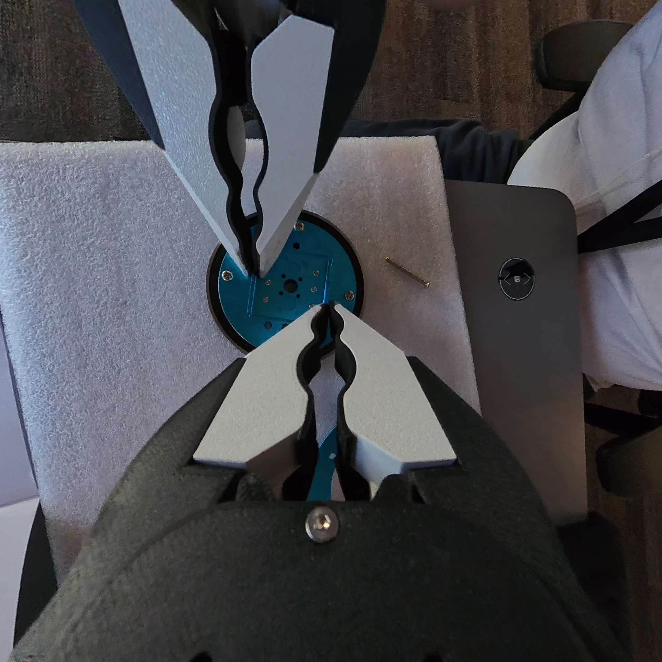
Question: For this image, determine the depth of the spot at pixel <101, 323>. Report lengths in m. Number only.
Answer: 0.159

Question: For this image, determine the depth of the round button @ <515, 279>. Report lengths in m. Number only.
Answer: 0.225

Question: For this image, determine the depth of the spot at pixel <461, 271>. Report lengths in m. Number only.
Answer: 0.214

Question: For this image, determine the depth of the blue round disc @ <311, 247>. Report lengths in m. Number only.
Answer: 0.166

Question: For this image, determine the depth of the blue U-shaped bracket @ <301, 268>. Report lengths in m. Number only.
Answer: 0.164

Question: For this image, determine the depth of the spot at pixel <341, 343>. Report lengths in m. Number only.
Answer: 0.103

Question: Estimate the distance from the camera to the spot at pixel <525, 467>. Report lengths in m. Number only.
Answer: 0.225

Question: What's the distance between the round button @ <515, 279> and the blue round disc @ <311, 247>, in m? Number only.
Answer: 0.172

